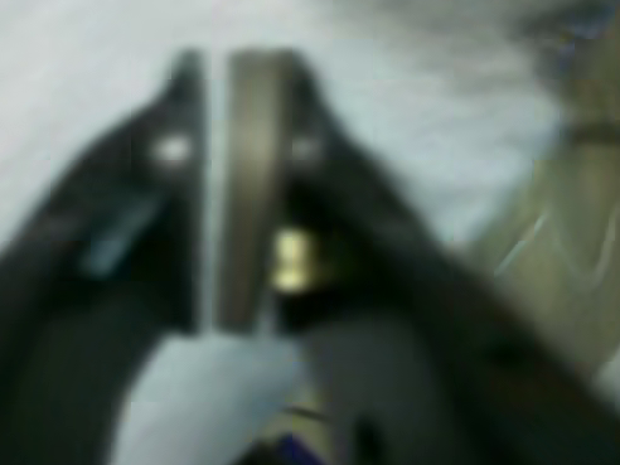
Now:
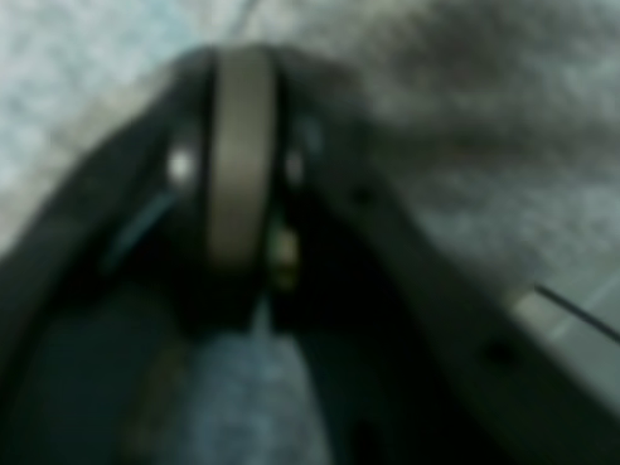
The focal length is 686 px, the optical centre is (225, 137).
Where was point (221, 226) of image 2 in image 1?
moved
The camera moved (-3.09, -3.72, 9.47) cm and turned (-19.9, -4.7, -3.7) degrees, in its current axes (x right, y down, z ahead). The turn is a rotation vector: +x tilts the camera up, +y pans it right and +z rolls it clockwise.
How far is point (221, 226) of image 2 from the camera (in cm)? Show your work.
In image 1: it moved, so can't triangulate
Depth ≈ 9.7 cm
